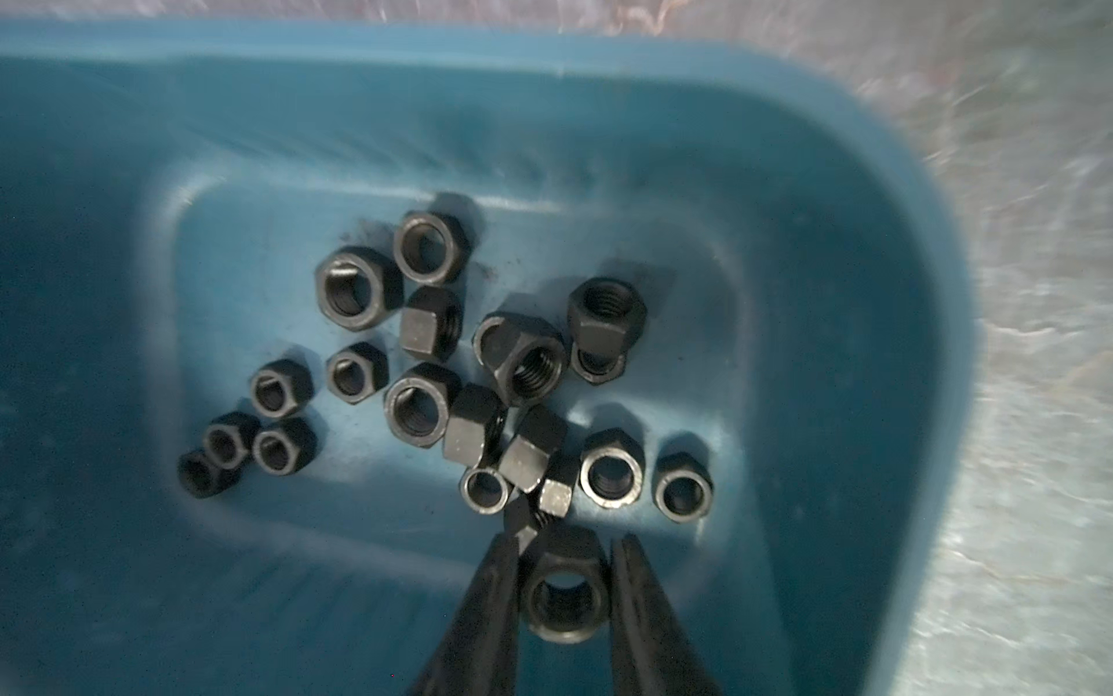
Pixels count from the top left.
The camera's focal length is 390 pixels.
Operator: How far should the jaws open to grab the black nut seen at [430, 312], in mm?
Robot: 18 millimeters
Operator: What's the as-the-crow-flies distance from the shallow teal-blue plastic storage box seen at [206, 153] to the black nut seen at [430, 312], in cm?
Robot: 9.7 centimeters
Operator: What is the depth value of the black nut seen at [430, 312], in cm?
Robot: 11.6 centimeters
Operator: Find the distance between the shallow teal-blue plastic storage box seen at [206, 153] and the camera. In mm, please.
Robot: 131 millimeters
